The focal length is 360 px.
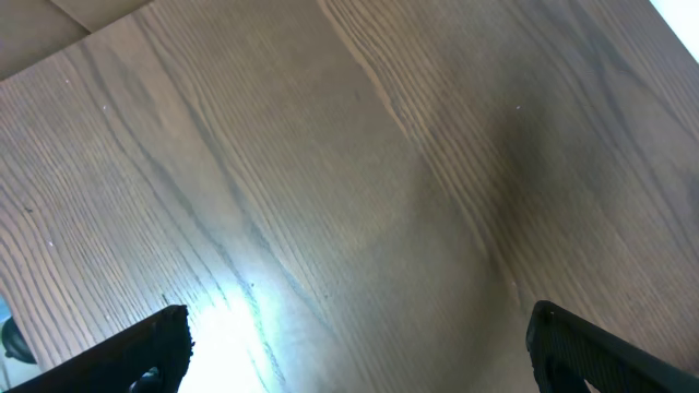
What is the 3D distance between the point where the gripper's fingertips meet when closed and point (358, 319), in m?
0.292

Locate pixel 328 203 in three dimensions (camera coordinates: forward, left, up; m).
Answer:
(0.385, 0.025, -0.007)

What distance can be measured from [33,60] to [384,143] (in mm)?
399

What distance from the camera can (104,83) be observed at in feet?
1.276

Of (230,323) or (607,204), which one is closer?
(230,323)

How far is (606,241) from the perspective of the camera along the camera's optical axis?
1.305ft

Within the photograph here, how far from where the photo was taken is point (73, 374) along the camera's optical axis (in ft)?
0.198

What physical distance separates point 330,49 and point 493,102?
199 millimetres

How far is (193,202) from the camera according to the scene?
1.238 ft

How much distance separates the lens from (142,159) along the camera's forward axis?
1.247 feet

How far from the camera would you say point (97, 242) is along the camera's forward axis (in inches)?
14.46

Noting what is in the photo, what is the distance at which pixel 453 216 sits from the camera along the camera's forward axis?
392mm

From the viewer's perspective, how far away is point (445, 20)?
1.384ft

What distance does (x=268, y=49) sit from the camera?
40.4 cm

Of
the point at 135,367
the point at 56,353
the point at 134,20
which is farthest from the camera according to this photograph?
the point at 134,20

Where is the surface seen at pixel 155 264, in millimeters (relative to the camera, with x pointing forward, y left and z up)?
(367, 204, -70)

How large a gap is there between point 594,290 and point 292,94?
1.320 ft

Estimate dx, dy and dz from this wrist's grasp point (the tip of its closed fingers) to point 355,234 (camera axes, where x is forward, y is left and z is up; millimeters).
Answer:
(287, -5, -6)

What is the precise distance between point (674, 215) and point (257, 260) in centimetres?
47.6

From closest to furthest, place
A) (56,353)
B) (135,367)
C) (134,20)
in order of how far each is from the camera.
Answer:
(135,367) < (56,353) < (134,20)

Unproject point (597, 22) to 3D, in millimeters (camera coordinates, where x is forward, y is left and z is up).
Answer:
(433, -304, 216)

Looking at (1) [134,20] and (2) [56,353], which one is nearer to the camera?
(2) [56,353]

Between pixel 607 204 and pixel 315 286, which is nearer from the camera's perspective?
pixel 315 286

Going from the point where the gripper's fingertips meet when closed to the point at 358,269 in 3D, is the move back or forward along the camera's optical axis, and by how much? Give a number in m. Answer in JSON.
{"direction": "forward", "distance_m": 0.283}

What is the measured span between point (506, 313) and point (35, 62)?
585mm

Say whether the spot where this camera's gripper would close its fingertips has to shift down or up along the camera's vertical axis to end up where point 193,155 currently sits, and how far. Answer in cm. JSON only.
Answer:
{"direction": "up", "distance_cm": 7.9}

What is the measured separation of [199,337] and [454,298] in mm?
269
